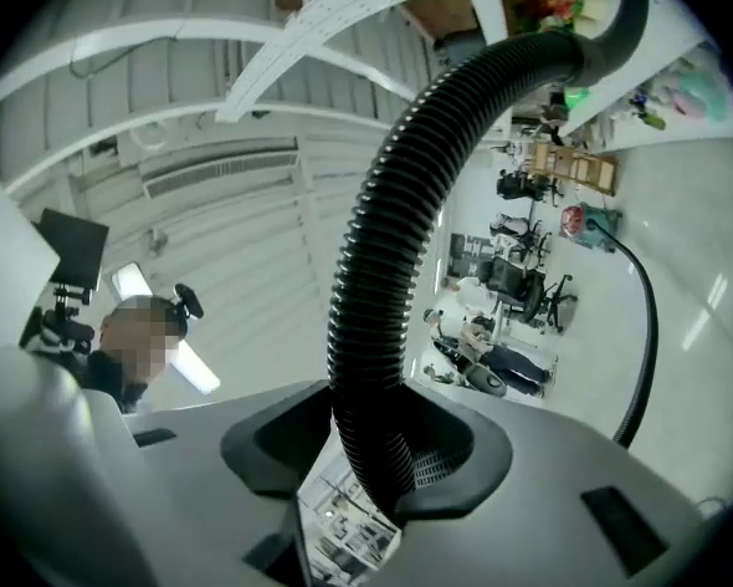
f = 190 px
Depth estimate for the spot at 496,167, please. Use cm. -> 437.2 cm
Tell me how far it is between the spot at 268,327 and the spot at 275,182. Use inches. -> 61.9 in
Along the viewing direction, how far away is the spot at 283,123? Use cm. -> 123.0 cm
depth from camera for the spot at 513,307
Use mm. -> 2156 mm
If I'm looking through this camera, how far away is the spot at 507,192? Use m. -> 2.744 m
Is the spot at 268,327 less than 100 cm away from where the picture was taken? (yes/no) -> no
